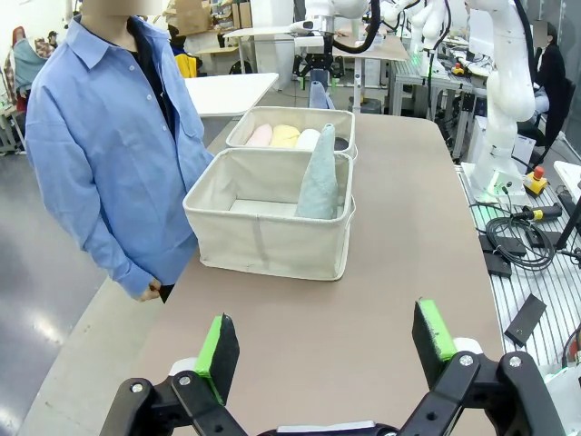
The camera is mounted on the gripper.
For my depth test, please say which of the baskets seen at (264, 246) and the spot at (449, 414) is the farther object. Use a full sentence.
Comparing the spot at (449, 414) and the baskets seen at (264, 246), the more distant object is the baskets seen at (264, 246).
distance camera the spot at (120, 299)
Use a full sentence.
From where the picture was taken, the spot at (120, 299) is about 167.3 centimetres away.
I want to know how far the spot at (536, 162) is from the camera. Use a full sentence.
The spot at (536, 162) has a depth from the camera of 238.4 centimetres.
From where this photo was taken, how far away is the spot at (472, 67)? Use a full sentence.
Seen from the camera, the spot at (472, 67) lies at a depth of 204.6 centimetres.
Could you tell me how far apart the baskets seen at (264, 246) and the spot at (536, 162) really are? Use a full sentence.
The actual distance between the baskets seen at (264, 246) and the spot at (536, 162) is close to 300.9 centimetres.
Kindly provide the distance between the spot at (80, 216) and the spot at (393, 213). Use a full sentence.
The distance of the spot at (80, 216) from the spot at (393, 213) is about 68.0 centimetres.
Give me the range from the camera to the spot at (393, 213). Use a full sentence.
The spot at (393, 213) appears at a camera distance of 71.5 centimetres.
